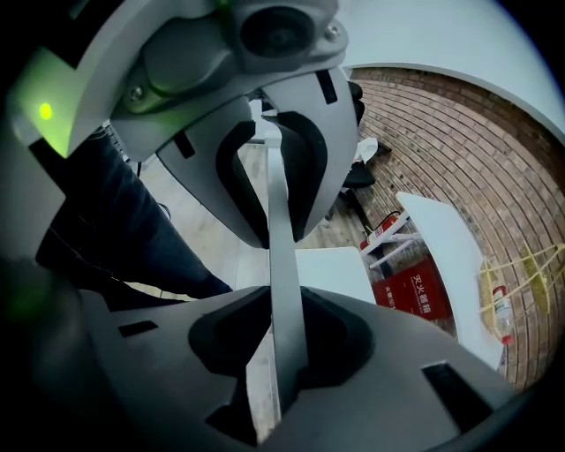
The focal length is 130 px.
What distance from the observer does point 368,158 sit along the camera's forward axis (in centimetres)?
98.1

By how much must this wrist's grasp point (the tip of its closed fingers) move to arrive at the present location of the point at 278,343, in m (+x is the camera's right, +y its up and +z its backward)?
(0.004, -0.013, 0.046)

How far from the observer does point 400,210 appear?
2.740 feet

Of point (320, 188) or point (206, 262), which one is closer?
point (320, 188)

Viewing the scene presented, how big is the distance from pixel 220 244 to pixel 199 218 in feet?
1.136

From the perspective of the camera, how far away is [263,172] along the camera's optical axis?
1.610 m

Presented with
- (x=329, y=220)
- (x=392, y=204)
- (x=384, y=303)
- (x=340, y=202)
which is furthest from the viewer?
(x=340, y=202)

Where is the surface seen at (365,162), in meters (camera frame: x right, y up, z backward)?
(0.711, 0.555, -1.017)

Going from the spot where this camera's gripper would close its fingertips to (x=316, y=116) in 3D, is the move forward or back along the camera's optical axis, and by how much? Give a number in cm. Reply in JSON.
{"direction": "back", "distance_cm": 5.3}

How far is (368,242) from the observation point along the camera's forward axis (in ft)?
3.353

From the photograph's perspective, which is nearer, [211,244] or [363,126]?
[211,244]

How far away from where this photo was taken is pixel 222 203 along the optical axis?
8.2cm

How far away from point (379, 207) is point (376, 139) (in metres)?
0.594

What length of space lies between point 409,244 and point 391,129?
0.945 metres

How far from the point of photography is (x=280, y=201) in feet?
0.409

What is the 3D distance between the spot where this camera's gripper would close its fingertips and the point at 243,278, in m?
0.837

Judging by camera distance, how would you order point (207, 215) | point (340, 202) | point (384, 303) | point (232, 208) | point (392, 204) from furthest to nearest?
point (340, 202), point (207, 215), point (392, 204), point (384, 303), point (232, 208)

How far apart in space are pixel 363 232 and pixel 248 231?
4.487 feet

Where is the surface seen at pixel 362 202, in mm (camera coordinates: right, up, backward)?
(817, 242, -1279)

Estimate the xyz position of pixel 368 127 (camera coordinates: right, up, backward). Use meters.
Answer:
(0.857, 1.001, -1.051)

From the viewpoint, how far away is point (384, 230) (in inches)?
33.66

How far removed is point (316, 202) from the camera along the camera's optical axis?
9.5cm

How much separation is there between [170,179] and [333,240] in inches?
77.33

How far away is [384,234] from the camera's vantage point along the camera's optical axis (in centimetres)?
53.0

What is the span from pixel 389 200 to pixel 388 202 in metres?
0.017

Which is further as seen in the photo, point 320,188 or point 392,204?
point 392,204

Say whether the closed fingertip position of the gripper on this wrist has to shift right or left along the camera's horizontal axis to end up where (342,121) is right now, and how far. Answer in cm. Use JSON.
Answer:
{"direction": "right", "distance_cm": 3.8}
